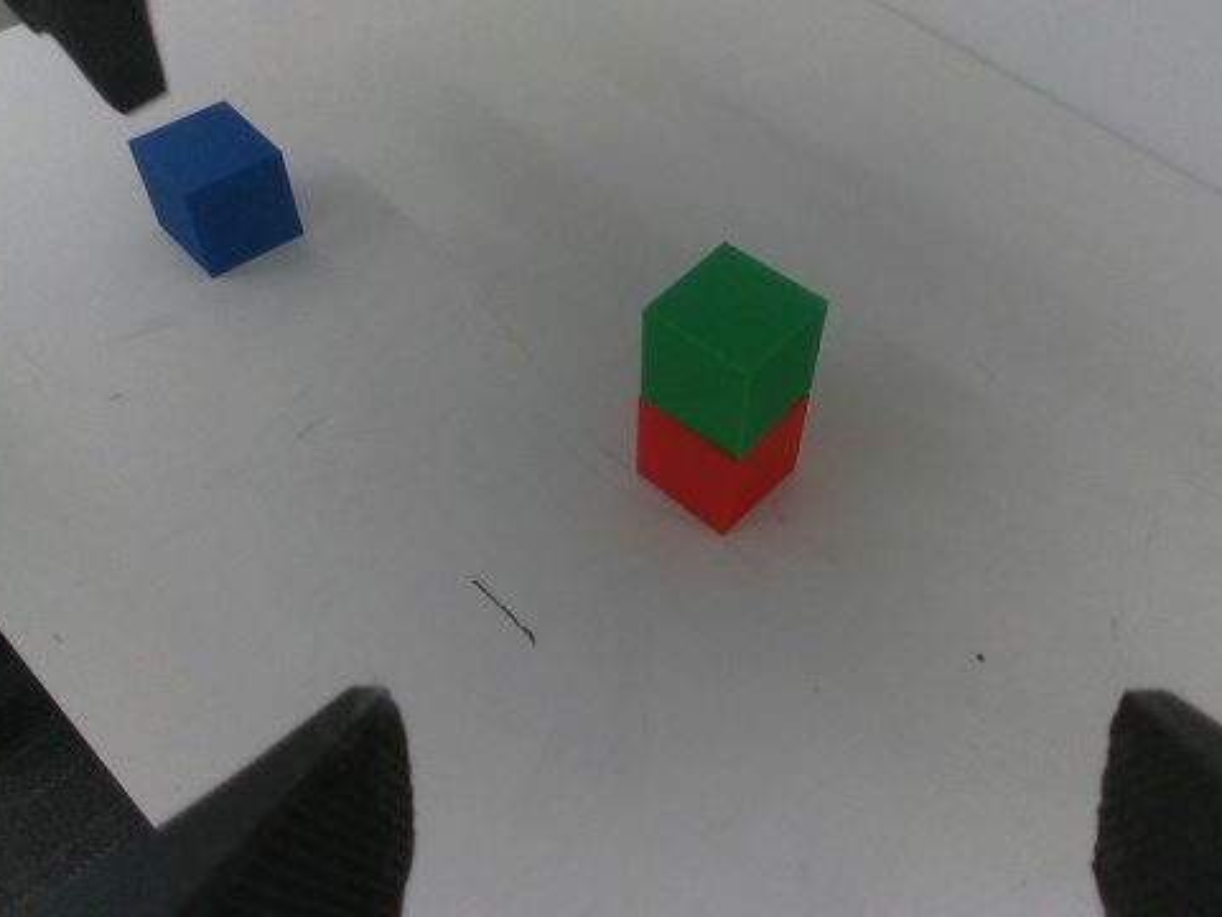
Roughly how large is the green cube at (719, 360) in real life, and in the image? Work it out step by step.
Actual size ~ 6.6 cm
Edges: (681, 421), (776, 272)
Size in pixels = sqrt((776 - 681)**2 + (421 - 272)**2) = 177 px
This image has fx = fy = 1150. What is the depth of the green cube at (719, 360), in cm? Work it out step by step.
Distance = focal length * actual size / size in pixels = 1150 * 6.6 / 177 = 42.9 cm
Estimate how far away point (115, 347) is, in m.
0.522
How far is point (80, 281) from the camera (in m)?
0.544
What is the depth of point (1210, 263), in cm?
59.5
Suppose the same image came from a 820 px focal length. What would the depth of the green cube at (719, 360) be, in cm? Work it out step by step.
Distance = focal length * actual size / size in pixels = 820 * 6.6 / 177 = 30.6 cm
